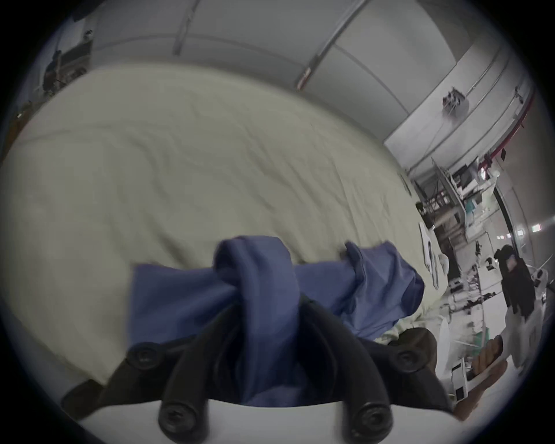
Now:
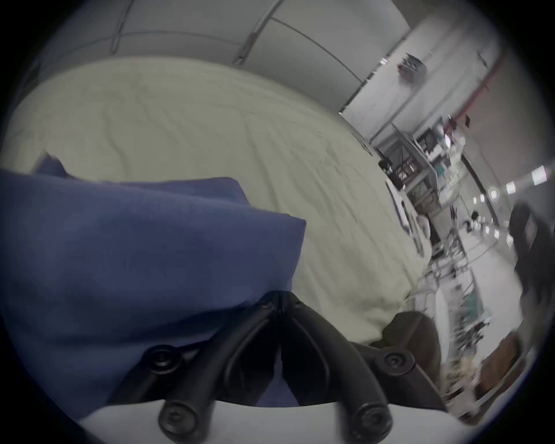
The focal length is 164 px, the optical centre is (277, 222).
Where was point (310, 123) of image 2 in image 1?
[376, 179]
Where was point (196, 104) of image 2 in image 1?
[318, 170]
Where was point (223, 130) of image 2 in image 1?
[341, 202]
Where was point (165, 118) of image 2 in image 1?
[308, 188]
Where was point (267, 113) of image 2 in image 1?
[355, 176]
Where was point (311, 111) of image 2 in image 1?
[374, 160]
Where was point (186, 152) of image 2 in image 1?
[329, 225]
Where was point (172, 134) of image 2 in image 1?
[318, 207]
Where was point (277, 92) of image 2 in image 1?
[351, 140]
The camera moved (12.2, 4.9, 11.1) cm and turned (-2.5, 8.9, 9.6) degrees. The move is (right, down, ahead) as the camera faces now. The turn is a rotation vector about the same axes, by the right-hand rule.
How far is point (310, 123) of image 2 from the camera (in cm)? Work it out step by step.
Same point in image 1: (376, 179)
Lens distortion: too large to triangulate
Estimated depth ≈ 34.7 cm
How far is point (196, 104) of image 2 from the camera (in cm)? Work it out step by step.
Same point in image 1: (318, 170)
Lens distortion: too large to triangulate
Estimated depth ≈ 16.7 cm
